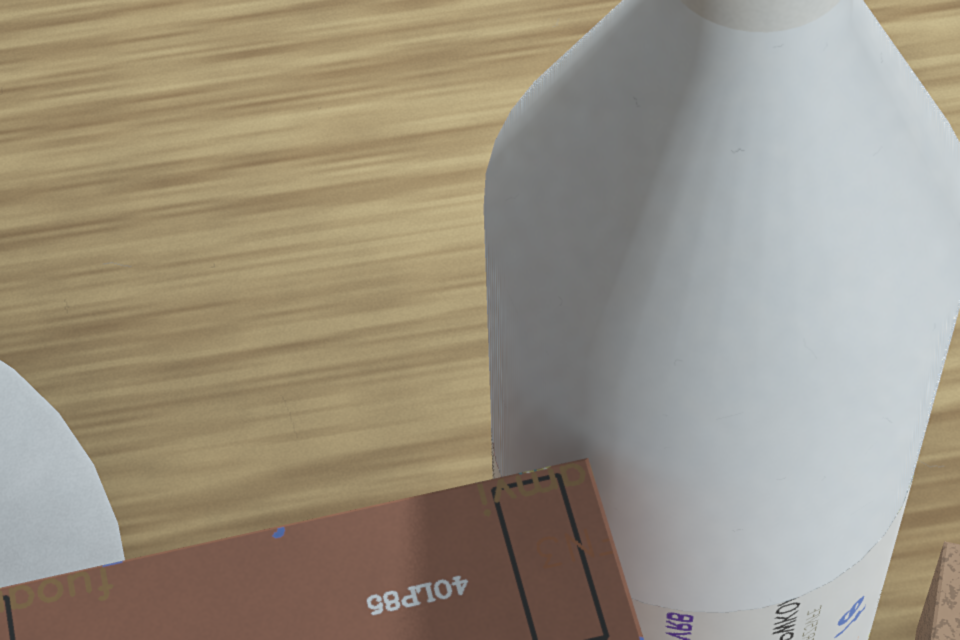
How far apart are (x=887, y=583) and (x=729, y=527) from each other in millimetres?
217

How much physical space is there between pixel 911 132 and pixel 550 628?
10.3 centimetres

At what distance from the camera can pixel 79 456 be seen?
62.8 centimetres

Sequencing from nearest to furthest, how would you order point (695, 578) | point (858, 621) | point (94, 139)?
point (695, 578)
point (858, 621)
point (94, 139)

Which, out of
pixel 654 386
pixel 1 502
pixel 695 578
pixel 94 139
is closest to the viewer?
pixel 654 386

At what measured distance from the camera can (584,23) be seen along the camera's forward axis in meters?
0.734

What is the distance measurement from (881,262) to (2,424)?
1.084 ft

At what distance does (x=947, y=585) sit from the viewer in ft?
1.849

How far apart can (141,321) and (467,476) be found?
0.111 m

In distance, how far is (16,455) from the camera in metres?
0.633

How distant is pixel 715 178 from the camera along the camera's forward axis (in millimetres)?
363

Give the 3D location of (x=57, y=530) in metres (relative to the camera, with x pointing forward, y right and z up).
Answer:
(0.620, -0.115, -0.057)

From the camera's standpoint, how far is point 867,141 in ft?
1.206

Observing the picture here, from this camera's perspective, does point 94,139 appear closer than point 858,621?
No

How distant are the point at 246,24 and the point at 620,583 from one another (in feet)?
1.271

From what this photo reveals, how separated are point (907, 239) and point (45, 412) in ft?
1.058

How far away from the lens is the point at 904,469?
1.436 ft

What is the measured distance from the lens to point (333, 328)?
2.204ft

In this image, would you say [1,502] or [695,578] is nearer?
[695,578]

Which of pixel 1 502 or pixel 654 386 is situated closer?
pixel 654 386

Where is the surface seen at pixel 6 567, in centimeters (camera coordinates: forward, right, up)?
(61.9, -12.9, -6.7)

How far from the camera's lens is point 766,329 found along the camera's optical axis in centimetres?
37.6

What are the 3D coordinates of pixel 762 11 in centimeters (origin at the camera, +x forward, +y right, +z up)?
(34.3, 4.2, 4.6)
